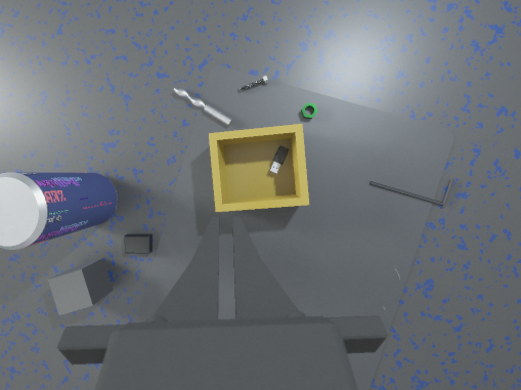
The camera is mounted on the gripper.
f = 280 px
Q1. Quick one: lateral offset from the jaws to the hex key at (417, 196)? Give it in centimetres.
A1. right 21.1

Q2. Could you estimate how far the bin at (256, 168) is from the camera? Give it in centimetres. Number only.
A2. 33.6

Q3. The gripper tips — how far from the bolt at (255, 82)? Give it in centimetres. Number only.
A3. 25.0

Q4. Tell me the distance from the viewpoint to the block at (138, 244). Give it in centimetres. Number only.
A4. 34.3

Q5. How far to go forward till I'm level with the hex key at (417, 196)? Give it in centimetres. Number only.
A5. 14.7

